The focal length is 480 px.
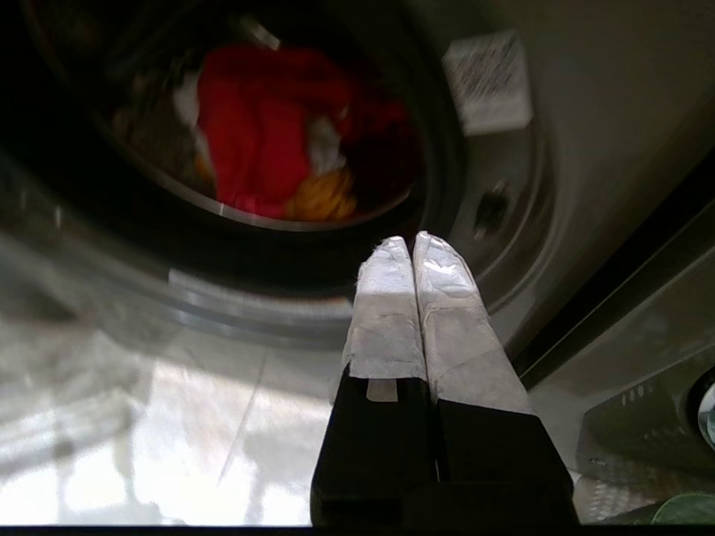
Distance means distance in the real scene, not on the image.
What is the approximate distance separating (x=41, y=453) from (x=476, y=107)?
88.5cm

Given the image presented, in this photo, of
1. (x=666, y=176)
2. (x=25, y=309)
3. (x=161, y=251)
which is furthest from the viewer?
(x=25, y=309)

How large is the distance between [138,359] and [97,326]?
0.352 ft

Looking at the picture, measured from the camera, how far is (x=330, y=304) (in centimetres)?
57.6

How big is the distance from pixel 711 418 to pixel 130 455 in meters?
0.823

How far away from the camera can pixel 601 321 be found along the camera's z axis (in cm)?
43.5

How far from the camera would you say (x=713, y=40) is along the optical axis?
0.188 meters

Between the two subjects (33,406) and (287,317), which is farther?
(33,406)

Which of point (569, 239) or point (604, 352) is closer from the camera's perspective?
point (569, 239)

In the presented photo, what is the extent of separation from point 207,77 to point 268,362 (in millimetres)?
405

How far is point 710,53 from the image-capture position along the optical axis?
0.633 ft

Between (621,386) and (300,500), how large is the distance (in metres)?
0.537

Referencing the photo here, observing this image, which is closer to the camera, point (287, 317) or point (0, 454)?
point (287, 317)

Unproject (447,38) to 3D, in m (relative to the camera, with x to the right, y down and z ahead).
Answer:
(0.051, -0.129, 0.268)

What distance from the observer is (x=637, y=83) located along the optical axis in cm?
21.2

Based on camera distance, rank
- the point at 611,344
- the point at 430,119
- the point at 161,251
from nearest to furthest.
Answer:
the point at 430,119, the point at 611,344, the point at 161,251

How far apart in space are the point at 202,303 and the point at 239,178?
170mm

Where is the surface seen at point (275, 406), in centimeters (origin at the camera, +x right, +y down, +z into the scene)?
(-14.4, 24.4, 85.2)

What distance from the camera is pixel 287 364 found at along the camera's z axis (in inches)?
27.77

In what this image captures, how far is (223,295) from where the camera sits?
0.605m

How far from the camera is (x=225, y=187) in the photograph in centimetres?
63.4

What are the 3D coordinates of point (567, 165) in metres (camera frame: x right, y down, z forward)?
(0.118, -0.058, 0.267)

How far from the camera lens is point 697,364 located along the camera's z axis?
0.382 m
